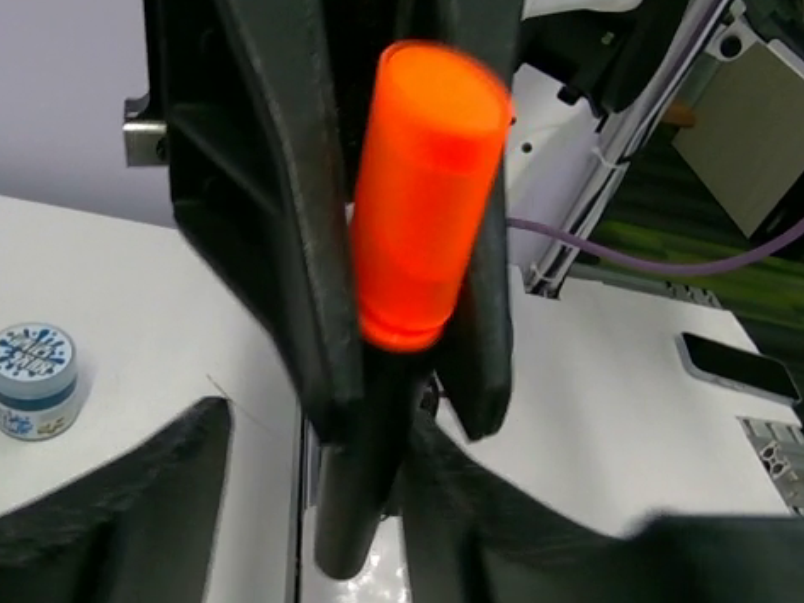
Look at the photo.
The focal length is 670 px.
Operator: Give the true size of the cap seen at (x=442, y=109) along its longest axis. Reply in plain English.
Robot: It's about 42mm long.
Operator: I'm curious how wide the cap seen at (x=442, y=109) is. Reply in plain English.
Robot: Roughly 17mm.
